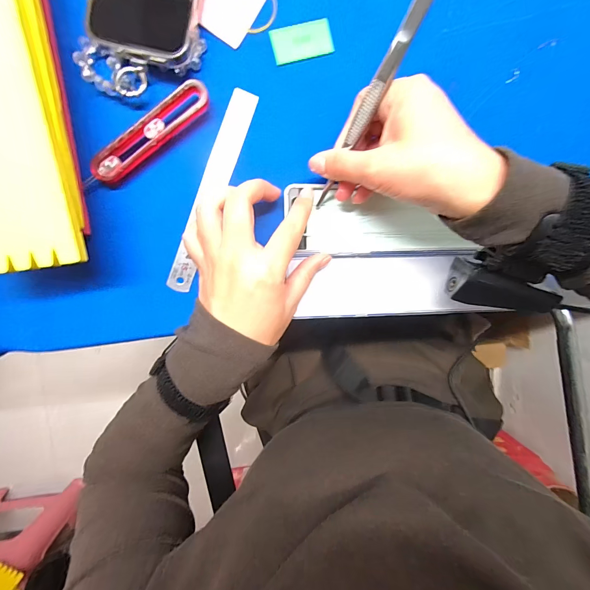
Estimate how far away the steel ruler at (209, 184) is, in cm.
25.2
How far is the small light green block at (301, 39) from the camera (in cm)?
24.5
